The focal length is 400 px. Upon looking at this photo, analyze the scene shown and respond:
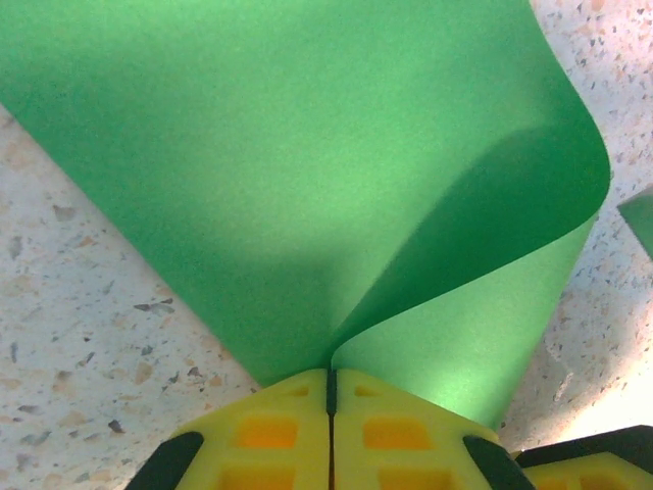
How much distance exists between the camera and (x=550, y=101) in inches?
3.81

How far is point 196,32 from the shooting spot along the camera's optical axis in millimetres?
65

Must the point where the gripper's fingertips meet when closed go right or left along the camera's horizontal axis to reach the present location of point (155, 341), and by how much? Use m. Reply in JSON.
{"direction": "left", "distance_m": 0.034}

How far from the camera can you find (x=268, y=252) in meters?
0.080

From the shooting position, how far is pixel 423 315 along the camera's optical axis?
97mm

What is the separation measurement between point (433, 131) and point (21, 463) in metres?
0.104

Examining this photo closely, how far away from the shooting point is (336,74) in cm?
7.6

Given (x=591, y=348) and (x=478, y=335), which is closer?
(x=478, y=335)

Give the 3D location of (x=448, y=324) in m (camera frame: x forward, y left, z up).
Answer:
(0.100, -0.031, -0.020)

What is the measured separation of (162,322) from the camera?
0.076m

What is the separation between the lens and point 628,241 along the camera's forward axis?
12.5 cm

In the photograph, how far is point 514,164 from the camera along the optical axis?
9.7 centimetres

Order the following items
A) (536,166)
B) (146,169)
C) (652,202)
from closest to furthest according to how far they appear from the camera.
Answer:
(146,169) → (536,166) → (652,202)

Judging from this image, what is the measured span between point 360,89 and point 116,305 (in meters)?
0.062

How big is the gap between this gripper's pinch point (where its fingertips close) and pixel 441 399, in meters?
0.032

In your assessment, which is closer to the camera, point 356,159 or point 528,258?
point 356,159

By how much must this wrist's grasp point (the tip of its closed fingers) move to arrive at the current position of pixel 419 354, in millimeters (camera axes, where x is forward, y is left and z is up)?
(6, -22, 7)

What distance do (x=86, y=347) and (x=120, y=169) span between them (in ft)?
0.109

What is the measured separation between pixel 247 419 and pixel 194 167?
0.148 feet

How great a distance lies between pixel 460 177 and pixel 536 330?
0.056 meters

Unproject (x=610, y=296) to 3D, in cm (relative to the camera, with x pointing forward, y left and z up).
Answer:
(12.9, -9.3, -1.7)

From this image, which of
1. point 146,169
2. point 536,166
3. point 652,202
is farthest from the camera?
point 652,202

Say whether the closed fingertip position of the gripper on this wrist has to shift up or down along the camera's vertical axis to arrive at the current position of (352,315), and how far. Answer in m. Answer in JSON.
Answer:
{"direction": "up", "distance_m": 0.018}

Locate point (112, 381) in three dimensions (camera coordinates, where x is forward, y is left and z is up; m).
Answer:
(0.075, 0.041, -0.026)

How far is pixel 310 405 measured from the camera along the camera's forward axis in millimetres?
72

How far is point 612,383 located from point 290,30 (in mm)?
159

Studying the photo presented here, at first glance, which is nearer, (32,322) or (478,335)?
(32,322)
